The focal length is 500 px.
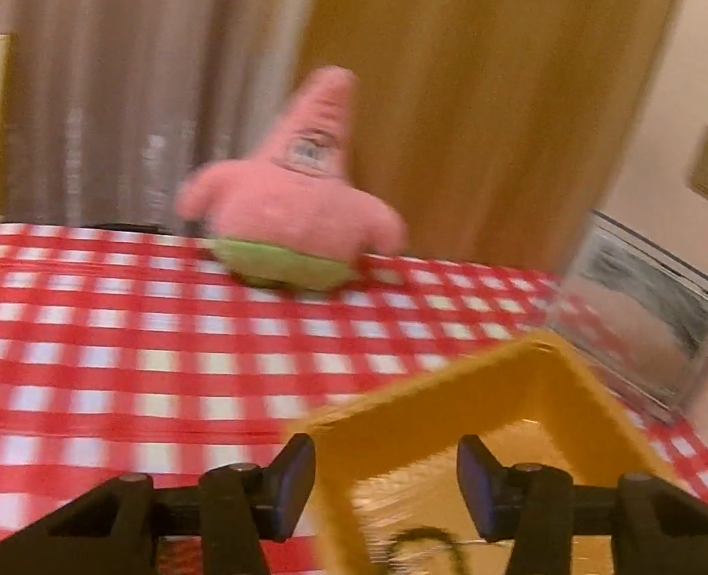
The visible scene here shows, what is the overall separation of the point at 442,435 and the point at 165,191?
128.1 cm

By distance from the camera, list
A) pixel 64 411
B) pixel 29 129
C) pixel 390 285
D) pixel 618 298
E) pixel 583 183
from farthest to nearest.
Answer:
pixel 29 129
pixel 583 183
pixel 390 285
pixel 618 298
pixel 64 411

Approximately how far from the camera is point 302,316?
52.3 centimetres

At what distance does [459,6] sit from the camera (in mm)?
514

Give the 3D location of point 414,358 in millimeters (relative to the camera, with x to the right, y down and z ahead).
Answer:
(61, 72, 506)

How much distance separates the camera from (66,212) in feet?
4.439

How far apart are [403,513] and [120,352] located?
0.274 m

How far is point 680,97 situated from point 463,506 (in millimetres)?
617

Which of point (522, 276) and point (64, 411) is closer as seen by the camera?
point (64, 411)

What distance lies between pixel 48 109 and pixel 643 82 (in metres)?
1.424

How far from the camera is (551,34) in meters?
0.550

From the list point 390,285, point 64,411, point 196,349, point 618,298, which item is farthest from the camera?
point 390,285

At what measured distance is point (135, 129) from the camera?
1.282 m

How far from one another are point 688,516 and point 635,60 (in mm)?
726

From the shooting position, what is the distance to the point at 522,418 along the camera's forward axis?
1.215 ft

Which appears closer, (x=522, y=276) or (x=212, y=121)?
(x=522, y=276)

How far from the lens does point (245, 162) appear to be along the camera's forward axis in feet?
1.666

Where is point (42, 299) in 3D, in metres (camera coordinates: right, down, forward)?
(-0.312, 0.007, 0.431)

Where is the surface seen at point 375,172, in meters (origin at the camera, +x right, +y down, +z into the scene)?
(0.026, -0.144, 0.614)

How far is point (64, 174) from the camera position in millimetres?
1288

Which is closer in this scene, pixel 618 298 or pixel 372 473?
pixel 372 473

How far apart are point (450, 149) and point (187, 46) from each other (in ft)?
3.072

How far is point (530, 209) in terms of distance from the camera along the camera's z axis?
0.698 meters
